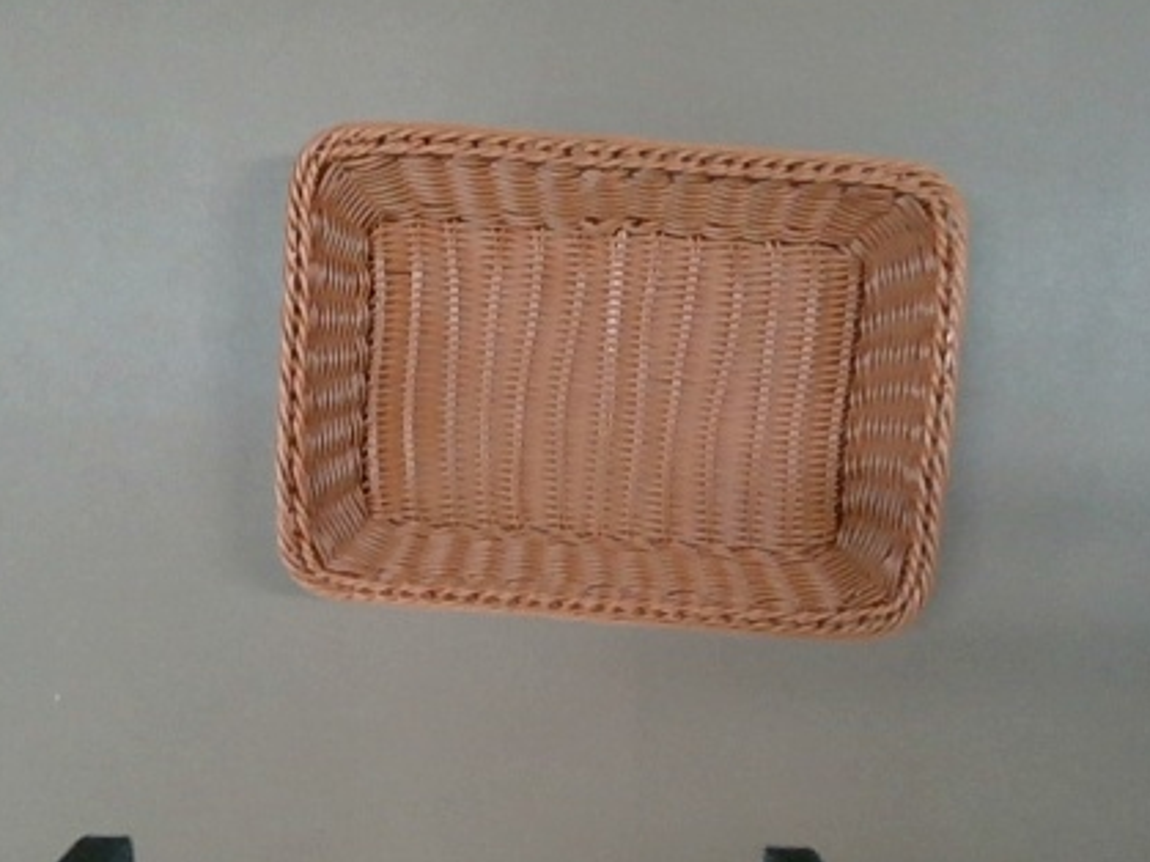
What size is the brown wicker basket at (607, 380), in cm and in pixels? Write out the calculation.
Physical span ≈ 34.0 cm
Opposite edges: (283, 354), (950, 405)
Span in the image = √((950 - 283)² + (405 - 354)²) = 669 px
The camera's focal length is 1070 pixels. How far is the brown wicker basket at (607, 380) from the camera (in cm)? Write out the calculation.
Depth = focal length × physical span / span in the image = 1070 × 34.0 / 669 = 54.4 cm
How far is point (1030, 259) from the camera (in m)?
0.59
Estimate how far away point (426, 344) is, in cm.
60.0
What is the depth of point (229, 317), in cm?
60.4
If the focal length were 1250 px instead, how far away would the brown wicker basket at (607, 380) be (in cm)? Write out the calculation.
Depth = focal length × physical span / span in the image = 1250 × 34.0 / 669 = 63.5 cm
